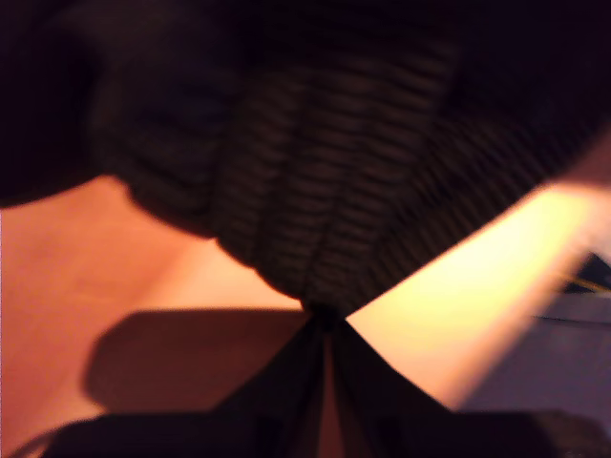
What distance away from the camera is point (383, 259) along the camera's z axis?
0.14 metres

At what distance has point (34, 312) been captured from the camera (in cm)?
14.9

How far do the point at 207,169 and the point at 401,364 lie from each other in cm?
9.0

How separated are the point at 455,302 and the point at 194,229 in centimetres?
9.1

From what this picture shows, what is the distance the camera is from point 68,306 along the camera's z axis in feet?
0.49

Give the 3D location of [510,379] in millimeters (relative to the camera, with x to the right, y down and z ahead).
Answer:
(63, 46, 141)

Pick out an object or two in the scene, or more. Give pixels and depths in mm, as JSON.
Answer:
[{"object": "ribbed waistband", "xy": [325, 191], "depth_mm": 138}]

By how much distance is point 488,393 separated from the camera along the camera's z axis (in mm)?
141

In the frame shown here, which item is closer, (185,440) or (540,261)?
(185,440)

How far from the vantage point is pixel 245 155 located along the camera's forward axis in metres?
0.14

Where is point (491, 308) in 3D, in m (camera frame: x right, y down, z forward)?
(0.057, 0.023, 0.141)

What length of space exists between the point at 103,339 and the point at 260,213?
0.227 ft

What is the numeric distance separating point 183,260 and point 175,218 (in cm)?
1.5

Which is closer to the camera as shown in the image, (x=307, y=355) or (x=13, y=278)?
(x=307, y=355)

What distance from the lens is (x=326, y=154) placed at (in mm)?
137

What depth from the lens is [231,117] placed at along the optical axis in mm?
139

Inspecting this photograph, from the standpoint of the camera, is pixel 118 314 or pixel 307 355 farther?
pixel 118 314

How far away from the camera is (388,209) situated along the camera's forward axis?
0.14 metres
